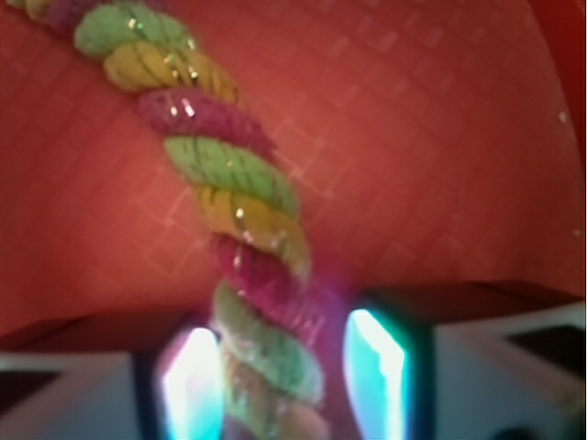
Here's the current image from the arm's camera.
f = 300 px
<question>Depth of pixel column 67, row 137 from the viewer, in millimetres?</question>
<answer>65 millimetres</answer>
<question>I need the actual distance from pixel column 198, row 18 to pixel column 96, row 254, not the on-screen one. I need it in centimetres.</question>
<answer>5.8 centimetres</answer>
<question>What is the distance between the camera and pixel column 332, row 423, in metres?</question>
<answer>0.066 metres</answer>
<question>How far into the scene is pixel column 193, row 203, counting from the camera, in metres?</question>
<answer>0.066 metres</answer>
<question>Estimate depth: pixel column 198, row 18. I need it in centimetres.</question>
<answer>6.6 centimetres</answer>
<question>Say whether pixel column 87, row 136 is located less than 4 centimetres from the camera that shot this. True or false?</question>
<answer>false</answer>
